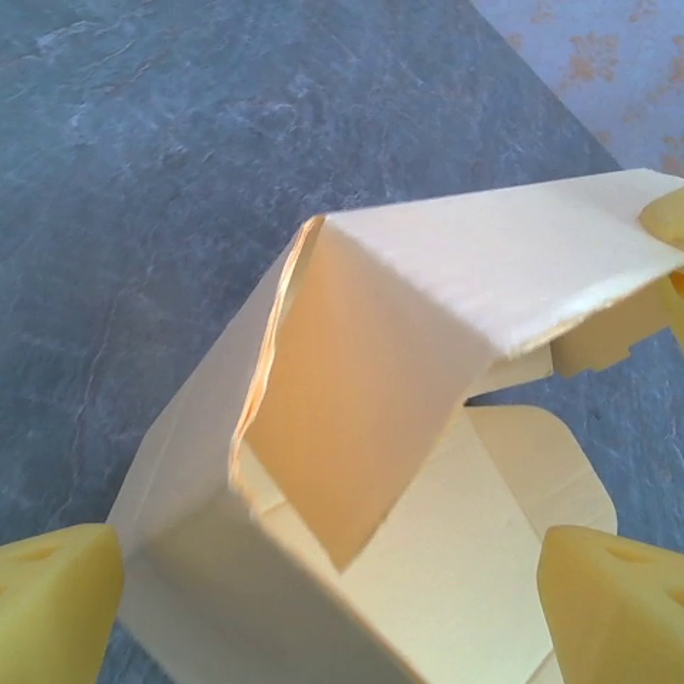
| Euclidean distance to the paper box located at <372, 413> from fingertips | 0.028 m. |
